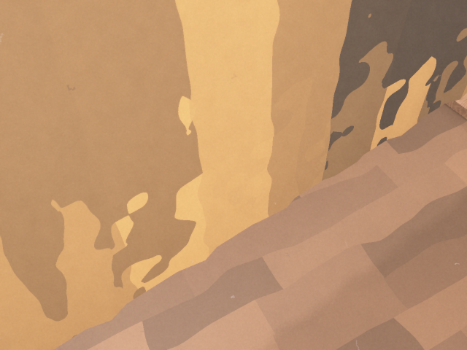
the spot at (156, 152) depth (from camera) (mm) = 194
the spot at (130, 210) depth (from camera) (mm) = 206
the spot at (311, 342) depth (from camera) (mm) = 301
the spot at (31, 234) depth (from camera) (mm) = 181
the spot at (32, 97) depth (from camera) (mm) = 146
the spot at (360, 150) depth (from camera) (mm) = 296
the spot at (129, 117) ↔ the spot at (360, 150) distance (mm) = 162
